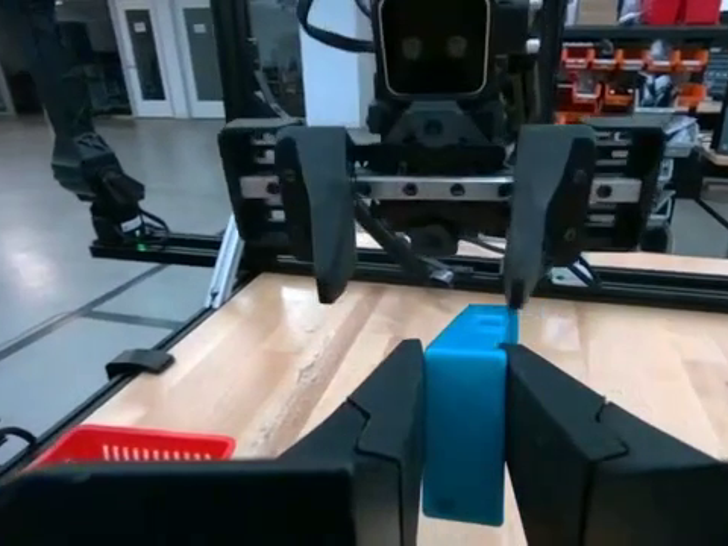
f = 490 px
> I want the one farther from the camera, the spot at column 575, row 464 or the spot at column 332, row 246.
spot at column 332, row 246
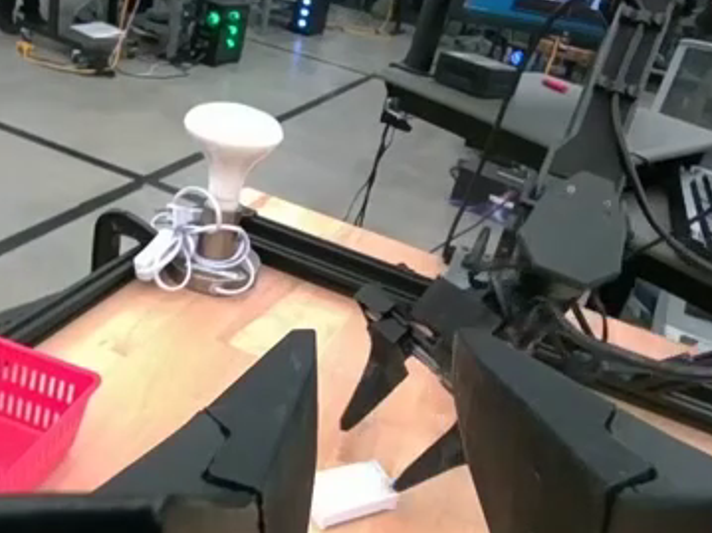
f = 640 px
> I want the one farther from the camera, the spot at column 34, row 329 or the spot at column 147, row 74.
spot at column 147, row 74
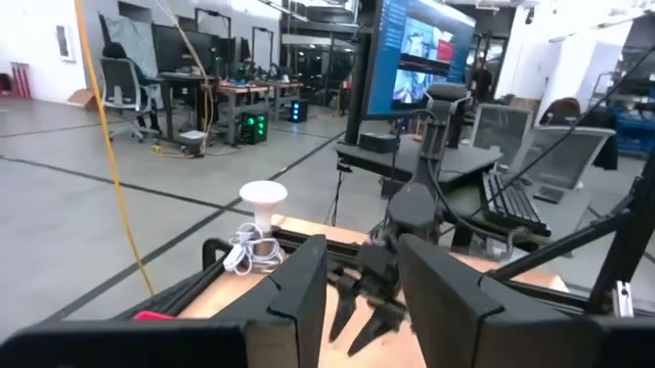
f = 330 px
> I want the one farther from the camera, the spot at column 311, row 308 or the spot at column 543, row 44.
spot at column 543, row 44
